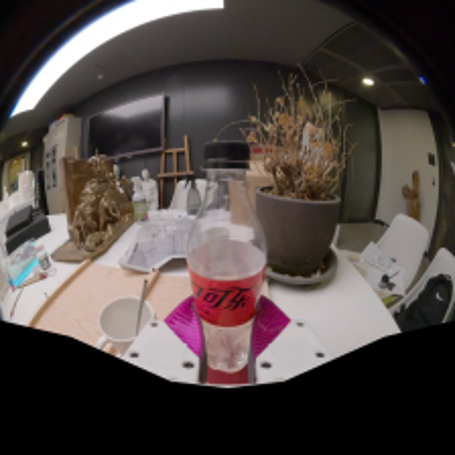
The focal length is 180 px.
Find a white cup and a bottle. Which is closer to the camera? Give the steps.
White cup: at (116, 323), depth ≈ 20.2 cm
Bottle: at (226, 256), depth ≈ 8.9 cm
Depths: 8.9 < 20.2
Closer: bottle
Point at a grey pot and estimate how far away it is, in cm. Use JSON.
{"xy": [299, 234], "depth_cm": 34.7}
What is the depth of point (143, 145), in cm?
210.0
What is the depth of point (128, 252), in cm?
49.6
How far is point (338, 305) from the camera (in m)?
0.303
